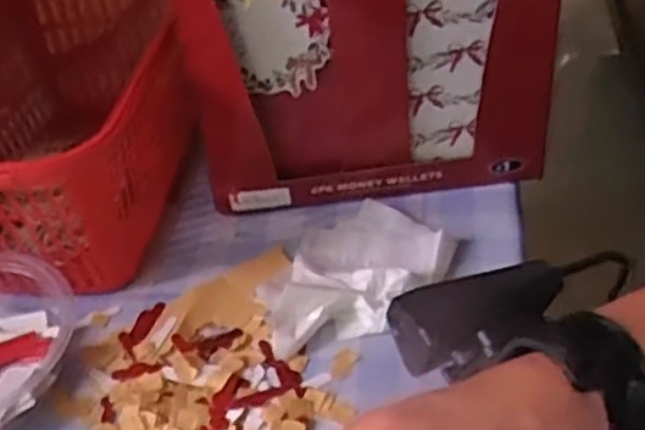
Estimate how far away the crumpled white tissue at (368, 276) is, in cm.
45.3
